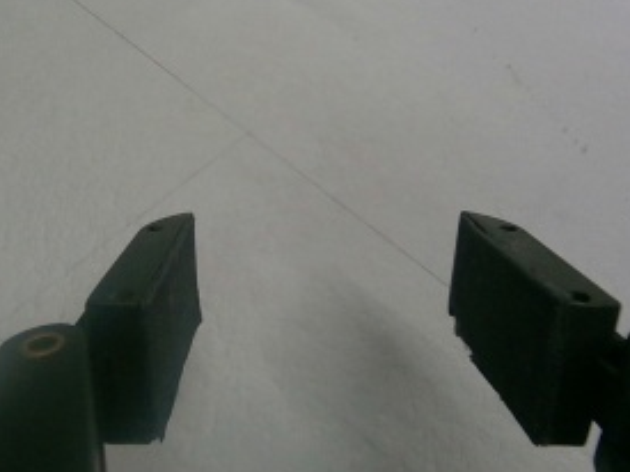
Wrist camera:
Which is farther away in this picture, the spot at pixel <285, 308> or the spot at pixel <282, 14>? the spot at pixel <282, 14>
How far does the spot at pixel <211, 30> lie from the point of view of this shot? 19 centimetres
The spot at pixel <5, 370> to the spot at pixel <221, 347>, how far? 7 centimetres
